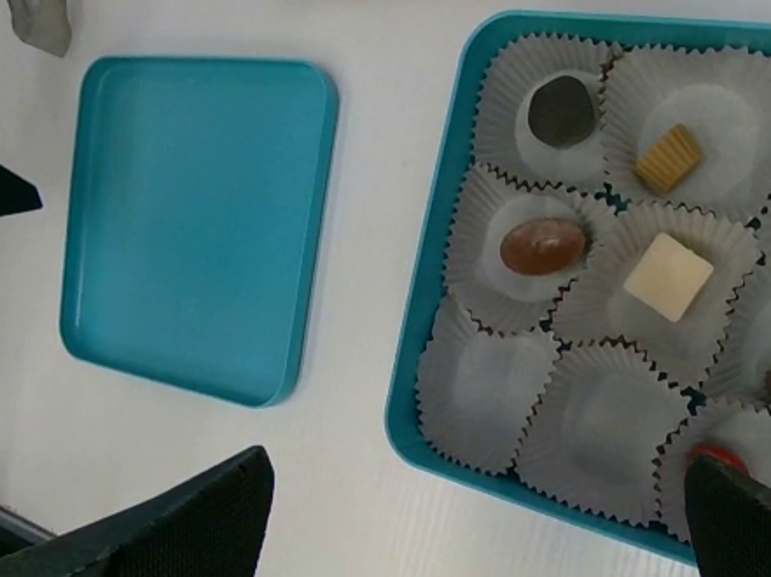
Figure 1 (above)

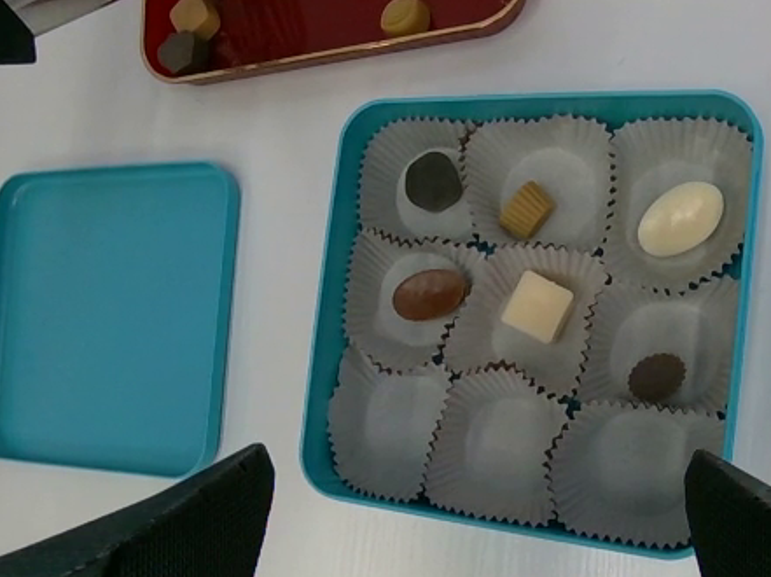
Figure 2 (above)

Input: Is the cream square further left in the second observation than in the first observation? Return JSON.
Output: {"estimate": "yes"}
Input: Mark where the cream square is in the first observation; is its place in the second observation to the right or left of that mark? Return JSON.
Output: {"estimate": "left"}
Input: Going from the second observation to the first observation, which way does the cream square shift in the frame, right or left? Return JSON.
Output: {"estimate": "right"}
